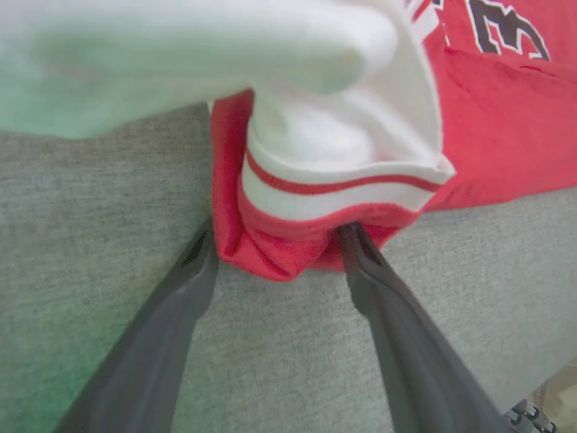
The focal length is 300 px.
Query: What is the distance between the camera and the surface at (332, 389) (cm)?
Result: 9.8
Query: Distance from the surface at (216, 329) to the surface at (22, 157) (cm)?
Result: 7.0
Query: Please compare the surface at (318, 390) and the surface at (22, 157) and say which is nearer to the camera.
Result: surface at (22, 157)
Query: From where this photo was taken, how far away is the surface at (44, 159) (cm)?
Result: 7.1
